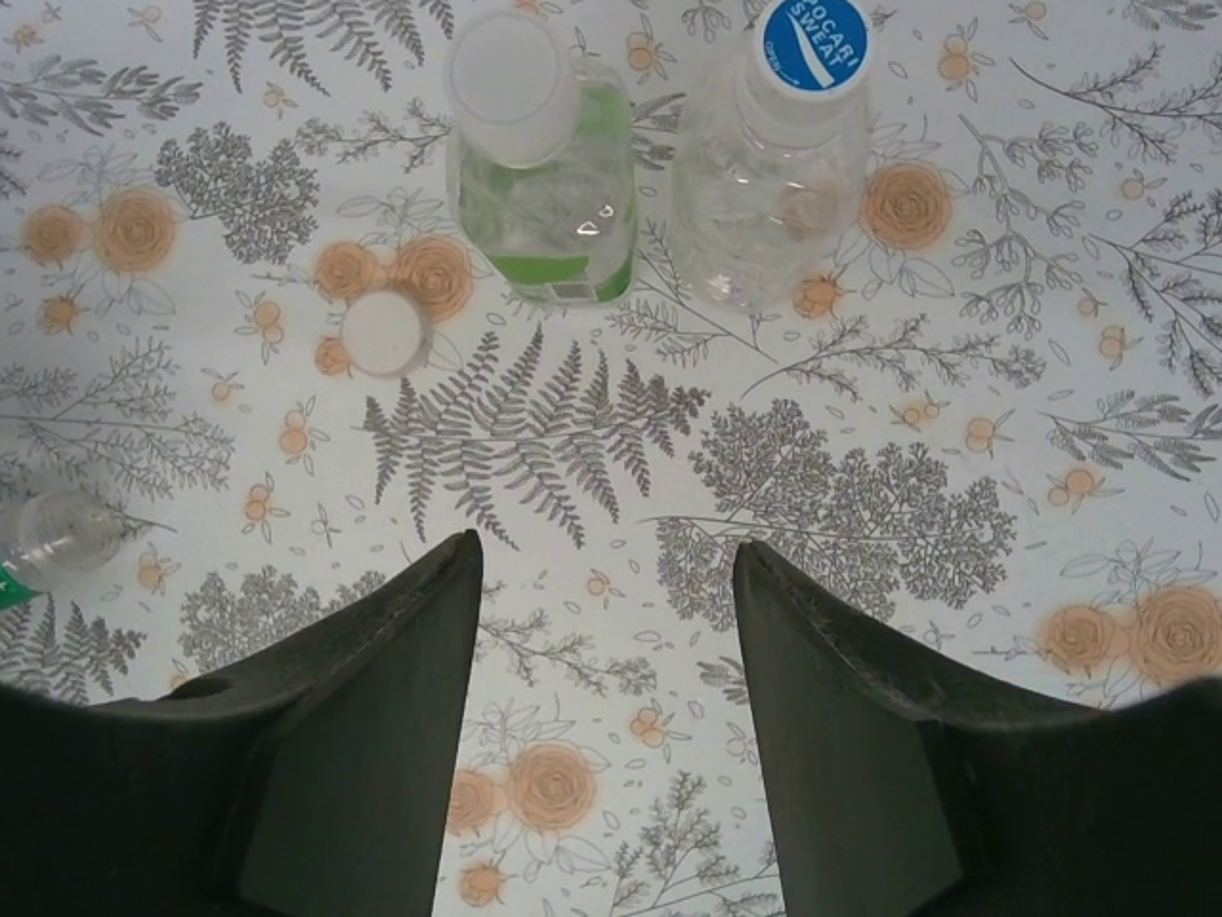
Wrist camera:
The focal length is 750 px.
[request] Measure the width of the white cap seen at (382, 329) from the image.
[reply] 3.8 cm
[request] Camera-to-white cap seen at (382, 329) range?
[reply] 33.6 cm
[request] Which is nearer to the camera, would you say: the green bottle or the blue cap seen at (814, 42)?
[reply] The blue cap
